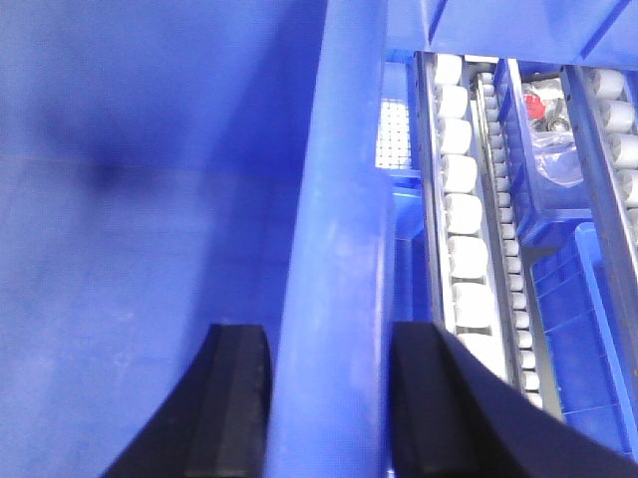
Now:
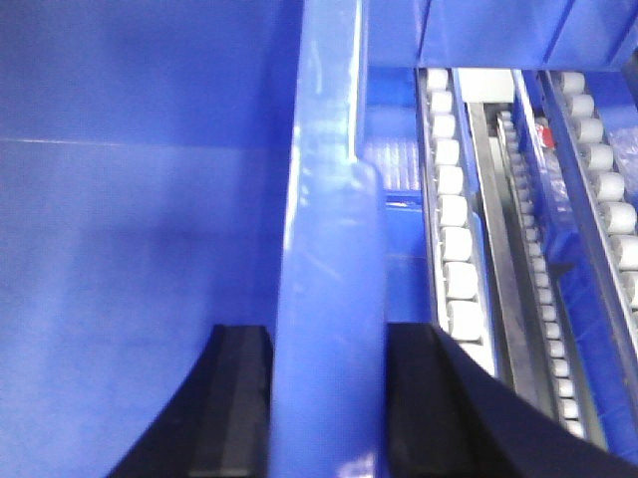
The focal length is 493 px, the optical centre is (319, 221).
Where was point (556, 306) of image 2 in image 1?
[527, 293]
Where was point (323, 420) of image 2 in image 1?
moved
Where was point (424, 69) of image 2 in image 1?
[431, 53]
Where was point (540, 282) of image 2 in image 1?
[512, 267]
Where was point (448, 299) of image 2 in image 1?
hidden
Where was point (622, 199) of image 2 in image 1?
out of view
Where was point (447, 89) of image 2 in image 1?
[458, 84]
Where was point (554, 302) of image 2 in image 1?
[525, 289]
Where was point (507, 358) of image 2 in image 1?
hidden
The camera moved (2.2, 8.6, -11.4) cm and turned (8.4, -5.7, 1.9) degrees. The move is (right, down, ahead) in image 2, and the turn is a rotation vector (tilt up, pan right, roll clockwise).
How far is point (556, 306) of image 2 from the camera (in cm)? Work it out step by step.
Match in image 1: (527, 293)
Lens distortion: small
With the camera's turn undone = (527, 293) rotated by (-8.4, 5.7, -1.9) degrees = (600, 366)
Parallax in y = 366 - 306 = 60 px
Pixels from centre = 366 - 221 = 145 px
Depth = (focal length * move down - pixels from centre * move ahead) / parallax = (493 * 8.6 - 145 * (-11.4)) / 60 = (4239.8 - (-1653)) / 60 = 5892.8 / 60 = 98.2 cm
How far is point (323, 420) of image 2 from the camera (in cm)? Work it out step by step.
Match in image 1: it moved, so can't triangulate
Depth ~ 9.3 cm
